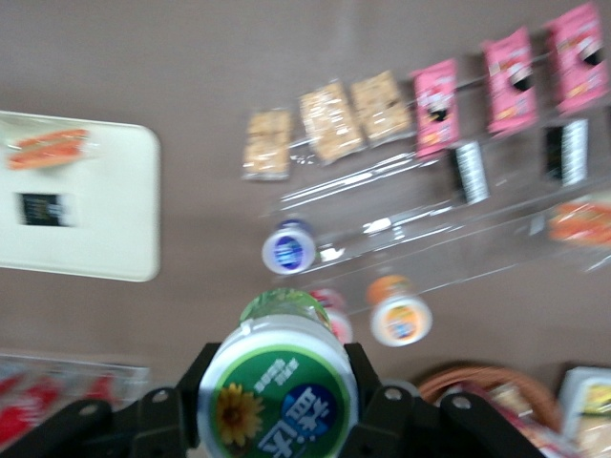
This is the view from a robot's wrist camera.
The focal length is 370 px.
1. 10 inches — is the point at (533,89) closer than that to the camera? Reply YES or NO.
NO
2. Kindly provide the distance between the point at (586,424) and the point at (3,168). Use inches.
42.8
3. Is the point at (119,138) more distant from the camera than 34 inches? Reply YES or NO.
NO
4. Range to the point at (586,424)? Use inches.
25.0
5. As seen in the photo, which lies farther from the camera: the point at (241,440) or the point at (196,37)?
point at (196,37)
